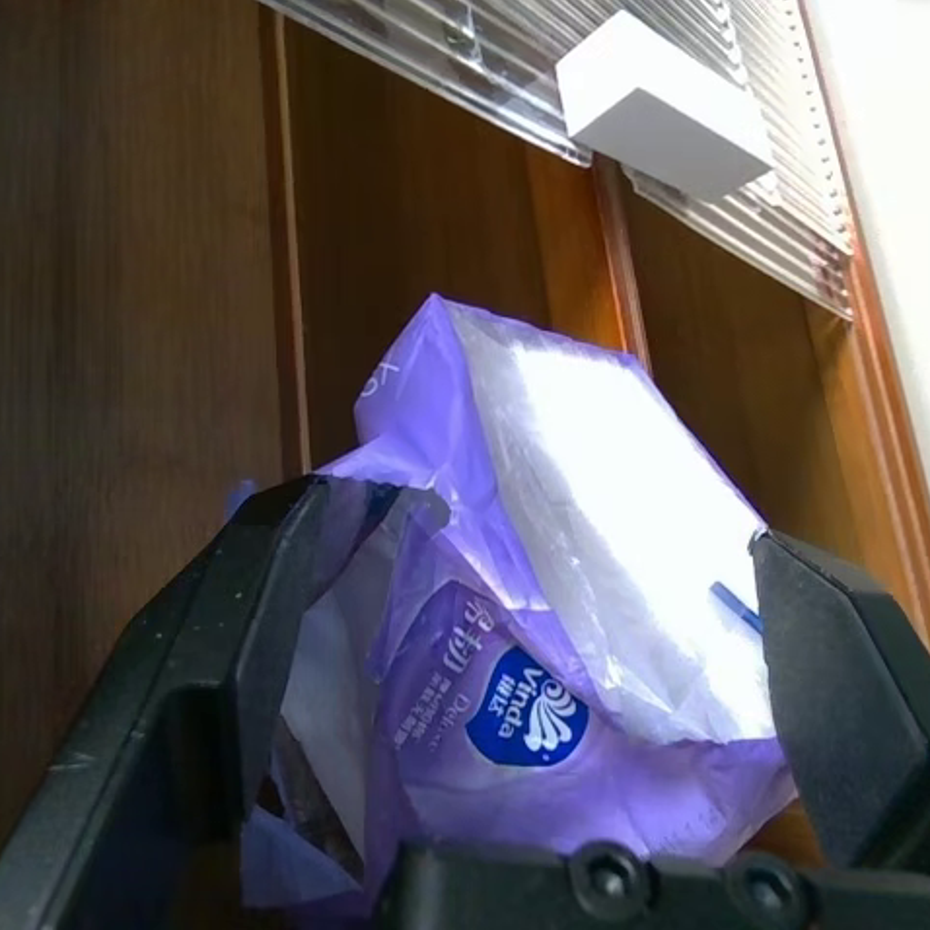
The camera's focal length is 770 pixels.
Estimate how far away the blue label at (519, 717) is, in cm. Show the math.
Real span ~ 1.4 cm
Opposite edges: (487, 688), (566, 758)
Span in the image = sqrt((566 - 487)**2 + (758 - 688)**2) = 106 px
Depth = focal length * real span / span in the image = 770 * 1.4 / 106 = 10.2 cm
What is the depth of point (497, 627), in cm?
10.0
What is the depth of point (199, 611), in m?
0.07
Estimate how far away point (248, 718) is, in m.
0.07
